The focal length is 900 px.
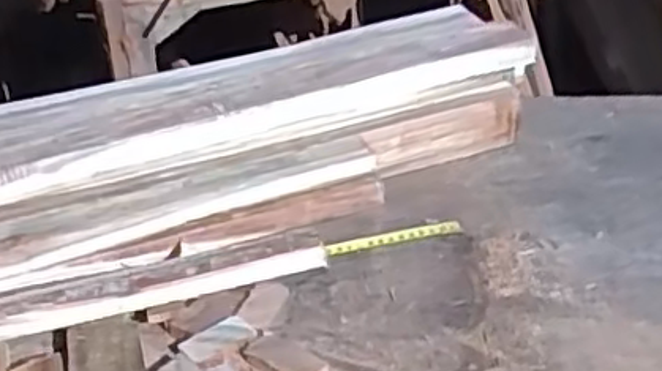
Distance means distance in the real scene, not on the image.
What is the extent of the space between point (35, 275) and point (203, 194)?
0.563 feet

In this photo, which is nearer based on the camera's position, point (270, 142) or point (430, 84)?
point (270, 142)

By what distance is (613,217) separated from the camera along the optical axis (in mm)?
888

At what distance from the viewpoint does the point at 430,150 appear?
3.180 ft

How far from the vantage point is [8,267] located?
0.77 metres

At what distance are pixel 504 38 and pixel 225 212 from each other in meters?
0.39

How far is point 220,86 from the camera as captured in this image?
94.8cm

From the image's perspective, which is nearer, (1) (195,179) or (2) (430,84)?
(1) (195,179)

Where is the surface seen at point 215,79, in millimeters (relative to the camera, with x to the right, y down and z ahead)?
(-124, -113, 958)

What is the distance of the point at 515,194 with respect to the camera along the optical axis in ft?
3.03

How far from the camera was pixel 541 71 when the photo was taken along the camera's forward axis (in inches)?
74.59

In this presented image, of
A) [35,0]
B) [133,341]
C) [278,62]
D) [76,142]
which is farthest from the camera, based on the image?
[35,0]

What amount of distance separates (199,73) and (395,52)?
0.717 feet

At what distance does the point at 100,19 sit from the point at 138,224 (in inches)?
48.84

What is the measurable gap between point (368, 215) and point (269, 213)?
0.10 m

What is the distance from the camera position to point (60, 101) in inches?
36.71

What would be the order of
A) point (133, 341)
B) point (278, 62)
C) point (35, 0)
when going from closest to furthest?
point (133, 341), point (278, 62), point (35, 0)

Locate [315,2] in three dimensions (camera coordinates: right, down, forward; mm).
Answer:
(-41, -426, 2122)

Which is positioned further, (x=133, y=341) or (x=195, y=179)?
(x=195, y=179)

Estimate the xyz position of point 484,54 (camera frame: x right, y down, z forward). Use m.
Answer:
(0.164, -0.142, 1.016)

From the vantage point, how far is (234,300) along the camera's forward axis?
773 millimetres

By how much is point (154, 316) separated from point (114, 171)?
181 mm

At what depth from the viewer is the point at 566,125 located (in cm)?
105.1
